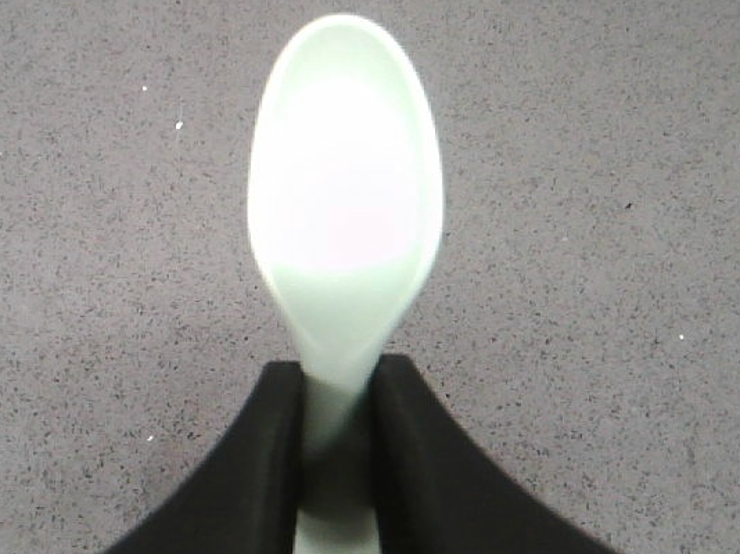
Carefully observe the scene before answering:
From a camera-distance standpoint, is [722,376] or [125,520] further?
[722,376]

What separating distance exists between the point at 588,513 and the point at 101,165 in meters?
0.355

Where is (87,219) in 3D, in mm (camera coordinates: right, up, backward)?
(-175, 36, -419)

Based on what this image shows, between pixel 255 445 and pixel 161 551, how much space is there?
0.078 feet

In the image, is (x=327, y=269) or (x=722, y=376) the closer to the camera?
(x=327, y=269)

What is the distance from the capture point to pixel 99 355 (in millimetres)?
391

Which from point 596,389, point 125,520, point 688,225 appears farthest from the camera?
point 688,225

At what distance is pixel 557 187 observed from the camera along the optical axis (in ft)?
1.534

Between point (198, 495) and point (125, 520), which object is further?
point (125, 520)

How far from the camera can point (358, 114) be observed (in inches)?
4.28

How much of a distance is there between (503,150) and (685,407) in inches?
7.64

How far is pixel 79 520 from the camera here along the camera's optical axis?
0.361m

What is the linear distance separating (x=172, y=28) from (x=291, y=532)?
455 mm

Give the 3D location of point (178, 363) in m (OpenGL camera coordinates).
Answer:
(-0.110, -0.050, -0.395)

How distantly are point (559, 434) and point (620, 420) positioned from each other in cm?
3.8

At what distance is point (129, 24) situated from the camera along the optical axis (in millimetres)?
474

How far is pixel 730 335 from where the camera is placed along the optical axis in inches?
17.46

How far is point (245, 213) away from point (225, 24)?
0.154m

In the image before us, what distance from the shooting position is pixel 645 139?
0.490 meters

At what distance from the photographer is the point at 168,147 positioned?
44.3 cm

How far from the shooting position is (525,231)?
17.83 inches

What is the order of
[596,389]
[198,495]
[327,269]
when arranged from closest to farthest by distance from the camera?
[198,495]
[327,269]
[596,389]

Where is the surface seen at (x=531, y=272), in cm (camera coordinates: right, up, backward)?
(10.2, 0.3, -44.3)
